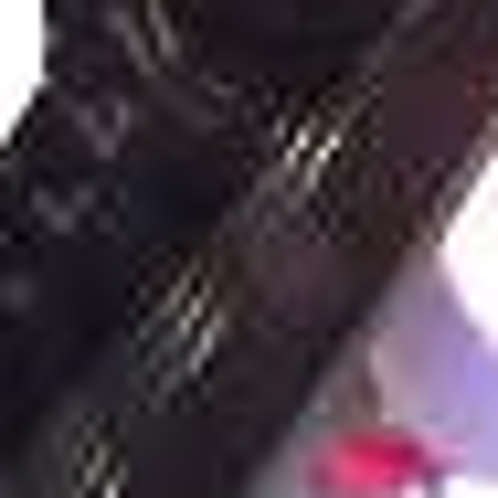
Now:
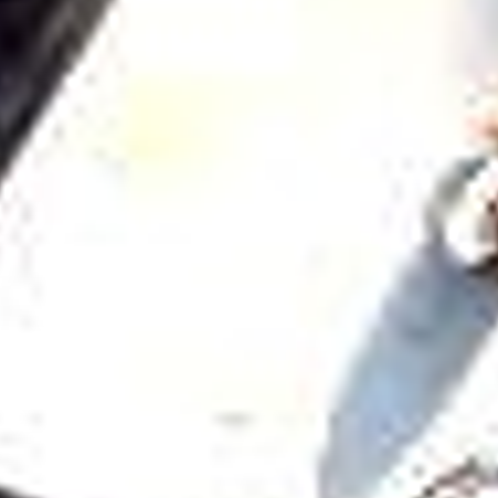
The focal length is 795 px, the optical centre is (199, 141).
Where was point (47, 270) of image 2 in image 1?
out of view
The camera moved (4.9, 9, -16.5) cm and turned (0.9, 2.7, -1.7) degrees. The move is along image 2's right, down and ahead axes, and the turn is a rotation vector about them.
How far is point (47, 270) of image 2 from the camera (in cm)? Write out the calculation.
In image 1: out of view, so can't triangulate
Depth ≈ 46.2 cm
